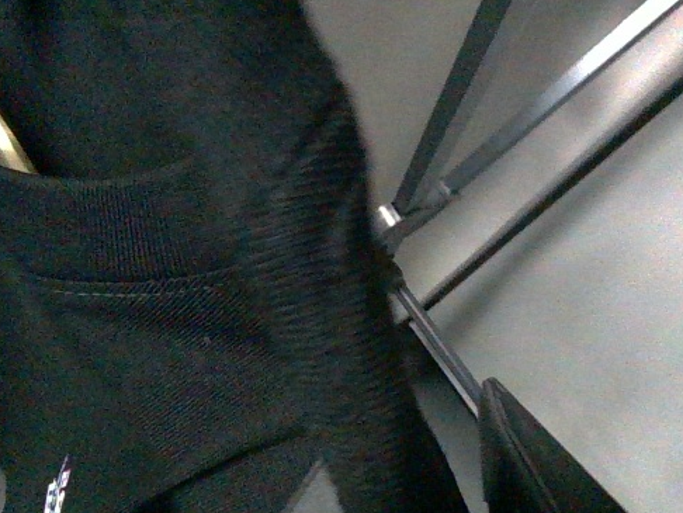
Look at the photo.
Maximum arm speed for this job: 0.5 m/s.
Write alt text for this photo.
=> A close view of dark ribbed and stitched fabric in front of metal bars and a pale surface.
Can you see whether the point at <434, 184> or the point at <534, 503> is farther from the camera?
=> The point at <434, 184>.
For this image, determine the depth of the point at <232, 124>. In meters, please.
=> 0.068m.
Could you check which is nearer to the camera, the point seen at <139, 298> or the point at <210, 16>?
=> The point at <210, 16>.
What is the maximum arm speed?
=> 0.5 m/s
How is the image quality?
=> Dim, grainy and partly blurred.
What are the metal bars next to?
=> The metal bars are next to the dark fabric, to its right.
